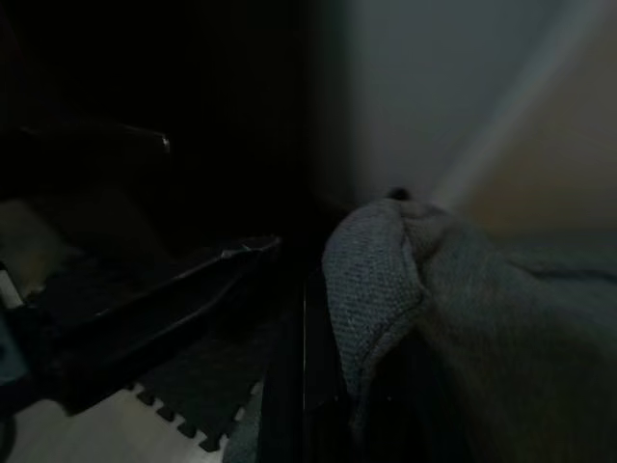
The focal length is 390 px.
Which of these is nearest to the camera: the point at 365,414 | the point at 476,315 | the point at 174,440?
the point at 365,414

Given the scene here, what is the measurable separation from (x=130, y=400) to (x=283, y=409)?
79.8cm

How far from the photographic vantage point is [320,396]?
67 mm

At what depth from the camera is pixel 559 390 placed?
9.0 cm

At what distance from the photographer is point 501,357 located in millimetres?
91

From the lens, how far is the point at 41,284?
84.8 centimetres

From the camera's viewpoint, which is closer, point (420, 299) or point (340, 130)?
point (420, 299)

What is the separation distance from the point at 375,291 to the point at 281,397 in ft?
0.082

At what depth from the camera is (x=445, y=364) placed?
8.6 centimetres

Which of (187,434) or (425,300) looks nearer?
(425,300)

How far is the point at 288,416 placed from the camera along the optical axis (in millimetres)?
65

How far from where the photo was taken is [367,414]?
2.64 inches

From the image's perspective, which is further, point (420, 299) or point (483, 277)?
point (483, 277)

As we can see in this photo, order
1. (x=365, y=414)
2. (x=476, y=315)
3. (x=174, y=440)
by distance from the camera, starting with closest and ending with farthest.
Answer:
1. (x=365, y=414)
2. (x=476, y=315)
3. (x=174, y=440)

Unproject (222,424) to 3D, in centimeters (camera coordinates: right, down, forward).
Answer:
(-16.9, 38.8, 75.7)

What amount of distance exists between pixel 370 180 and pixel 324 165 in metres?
0.113

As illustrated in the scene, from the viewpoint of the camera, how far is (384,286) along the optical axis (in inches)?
2.74

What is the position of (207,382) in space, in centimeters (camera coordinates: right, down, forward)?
(-20.8, 32.1, 79.9)

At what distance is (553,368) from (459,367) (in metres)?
0.025

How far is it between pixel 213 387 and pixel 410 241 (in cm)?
80.8

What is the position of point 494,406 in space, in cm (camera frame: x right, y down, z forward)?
(4.1, 4.0, 8.5)

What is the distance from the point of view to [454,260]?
0.314 feet

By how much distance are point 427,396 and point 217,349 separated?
0.830 m
